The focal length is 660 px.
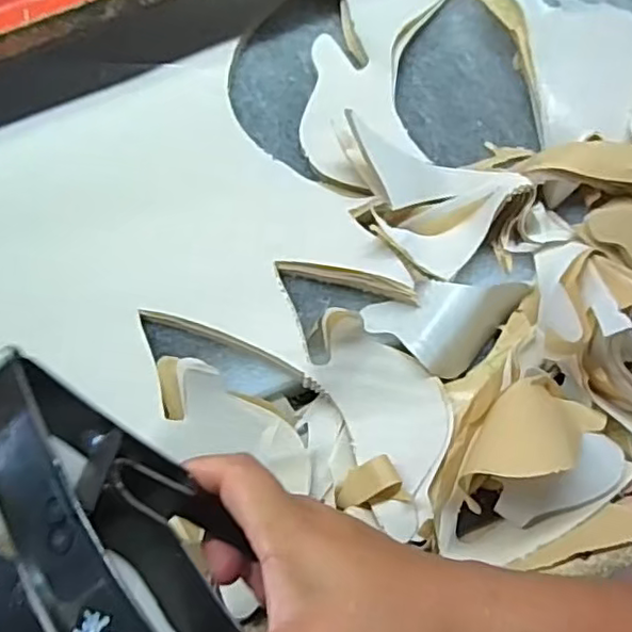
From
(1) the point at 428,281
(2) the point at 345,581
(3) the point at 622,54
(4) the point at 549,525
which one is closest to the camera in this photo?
(2) the point at 345,581

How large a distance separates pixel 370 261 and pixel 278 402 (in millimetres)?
122

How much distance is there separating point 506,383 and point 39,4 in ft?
1.367

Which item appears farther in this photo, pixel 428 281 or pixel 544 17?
pixel 544 17

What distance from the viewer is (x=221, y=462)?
0.883 feet

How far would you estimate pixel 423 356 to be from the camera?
0.458 metres

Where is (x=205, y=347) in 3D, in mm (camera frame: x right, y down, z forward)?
(-80, 27, 490)

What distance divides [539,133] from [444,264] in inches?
5.53

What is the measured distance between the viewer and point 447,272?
1.529 feet

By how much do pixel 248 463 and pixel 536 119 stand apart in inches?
15.15

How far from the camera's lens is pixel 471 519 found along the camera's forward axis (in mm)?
434

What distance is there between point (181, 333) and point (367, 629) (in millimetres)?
322

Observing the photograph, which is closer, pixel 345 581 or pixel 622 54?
pixel 345 581

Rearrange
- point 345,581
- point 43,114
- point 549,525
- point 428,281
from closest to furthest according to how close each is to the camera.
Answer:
point 345,581, point 549,525, point 428,281, point 43,114

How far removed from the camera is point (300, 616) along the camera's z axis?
0.701ft

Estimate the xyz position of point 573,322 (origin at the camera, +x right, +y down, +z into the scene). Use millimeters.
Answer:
(166, 7, 416)

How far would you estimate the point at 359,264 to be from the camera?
1.560 ft

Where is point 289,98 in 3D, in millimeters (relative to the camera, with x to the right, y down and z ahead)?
(-19, -172, 574)

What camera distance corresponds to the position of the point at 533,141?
20.93 inches

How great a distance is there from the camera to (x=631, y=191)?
1.579ft

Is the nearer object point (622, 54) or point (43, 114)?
point (622, 54)

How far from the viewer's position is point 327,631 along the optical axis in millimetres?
206

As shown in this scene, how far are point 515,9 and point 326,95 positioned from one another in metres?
0.156
